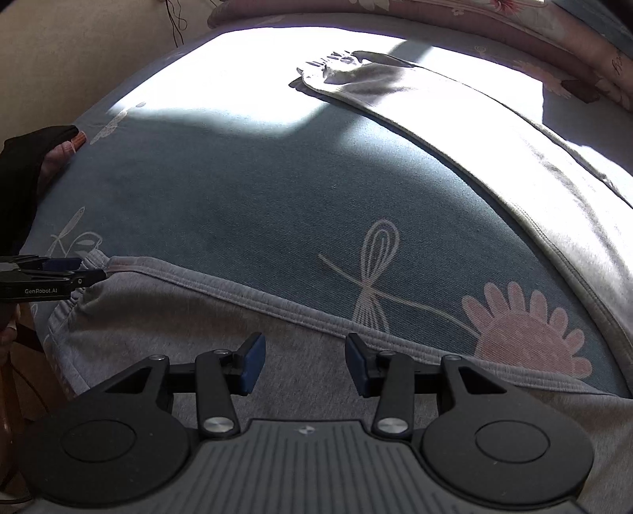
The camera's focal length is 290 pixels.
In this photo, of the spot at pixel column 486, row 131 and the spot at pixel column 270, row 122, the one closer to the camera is the spot at pixel column 486, row 131.
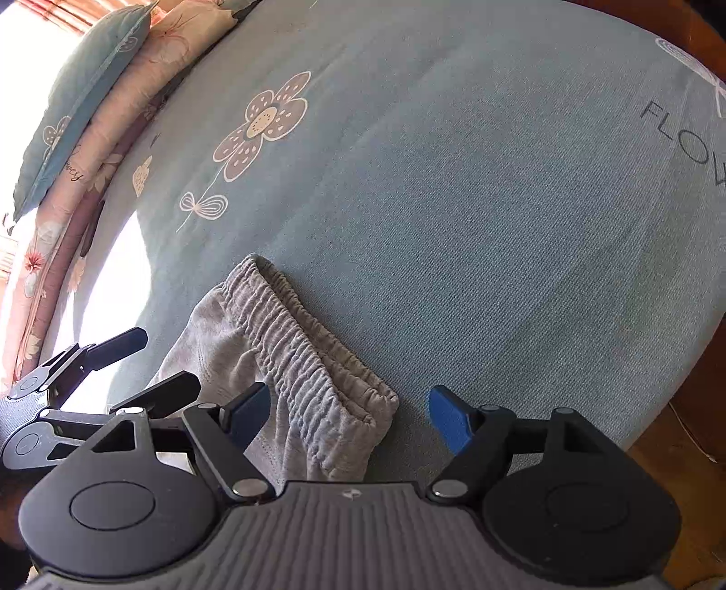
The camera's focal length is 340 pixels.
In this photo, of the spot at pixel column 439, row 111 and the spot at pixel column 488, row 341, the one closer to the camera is the spot at pixel column 488, row 341.
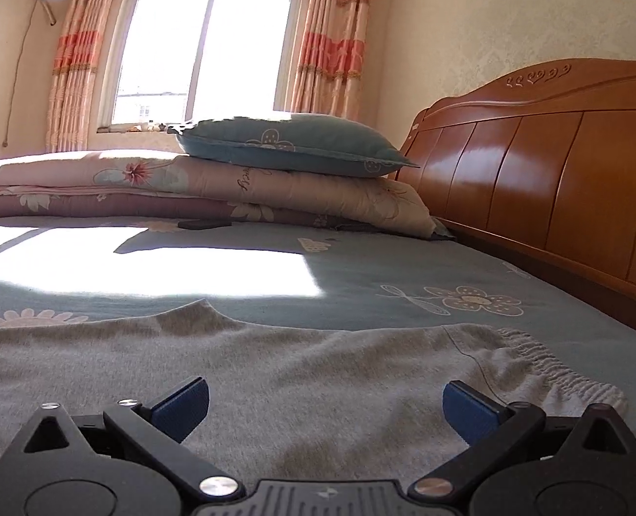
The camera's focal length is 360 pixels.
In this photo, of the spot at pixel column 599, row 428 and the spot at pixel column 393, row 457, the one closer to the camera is the spot at pixel column 599, row 428.
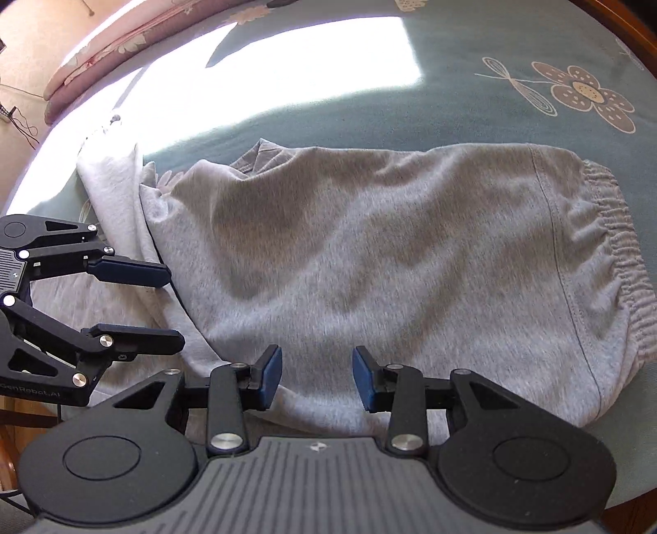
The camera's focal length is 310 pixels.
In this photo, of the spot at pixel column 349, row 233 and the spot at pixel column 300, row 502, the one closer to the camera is the spot at pixel column 300, row 502.
